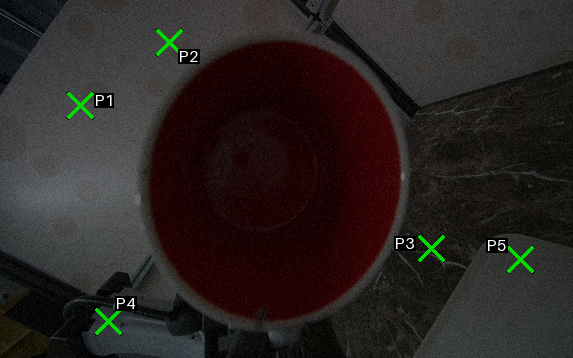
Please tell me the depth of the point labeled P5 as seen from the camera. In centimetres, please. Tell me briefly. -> Estimated at 25.2 centimetres.
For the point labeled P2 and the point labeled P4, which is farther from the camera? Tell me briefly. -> The point labeled P2, by depth.
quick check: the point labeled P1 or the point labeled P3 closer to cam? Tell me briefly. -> The point labeled P3 sits closer.
